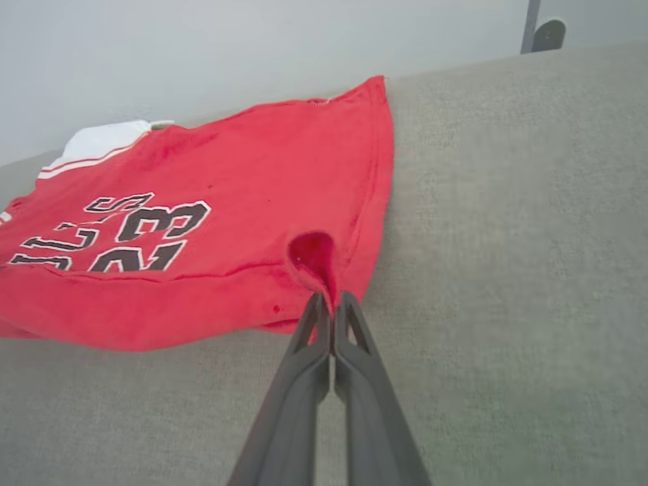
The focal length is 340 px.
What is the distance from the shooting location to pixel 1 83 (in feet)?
1.97

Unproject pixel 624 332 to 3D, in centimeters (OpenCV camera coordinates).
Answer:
(15.5, 4.6, 16.9)

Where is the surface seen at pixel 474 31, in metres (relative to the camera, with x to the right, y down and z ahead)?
(0.212, -0.299, 0.465)

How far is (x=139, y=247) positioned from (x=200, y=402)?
0.13 m

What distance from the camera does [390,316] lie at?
20.6 cm

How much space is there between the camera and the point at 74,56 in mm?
554

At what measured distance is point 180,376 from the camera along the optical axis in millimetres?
226

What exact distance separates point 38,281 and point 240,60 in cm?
45.4

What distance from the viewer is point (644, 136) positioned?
231 millimetres

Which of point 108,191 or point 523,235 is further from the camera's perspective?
point 108,191

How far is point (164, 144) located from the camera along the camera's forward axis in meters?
0.37

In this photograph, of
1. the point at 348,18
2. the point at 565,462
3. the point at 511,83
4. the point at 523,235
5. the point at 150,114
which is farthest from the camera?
the point at 150,114

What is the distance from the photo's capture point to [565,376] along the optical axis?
167 millimetres

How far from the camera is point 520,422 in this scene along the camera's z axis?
0.536ft

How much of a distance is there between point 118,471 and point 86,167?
1.106 feet

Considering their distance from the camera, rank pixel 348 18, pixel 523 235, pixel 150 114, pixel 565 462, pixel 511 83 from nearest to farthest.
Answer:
pixel 565 462, pixel 523 235, pixel 511 83, pixel 348 18, pixel 150 114

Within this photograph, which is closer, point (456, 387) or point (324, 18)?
point (456, 387)

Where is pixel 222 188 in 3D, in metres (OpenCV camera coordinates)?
(-0.088, -0.047, 0.294)

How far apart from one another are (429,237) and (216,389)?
170mm

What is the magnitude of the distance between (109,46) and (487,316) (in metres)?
0.67

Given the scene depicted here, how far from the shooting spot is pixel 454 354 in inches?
7.34

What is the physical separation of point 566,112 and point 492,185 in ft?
0.33

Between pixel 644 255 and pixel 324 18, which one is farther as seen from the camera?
pixel 324 18
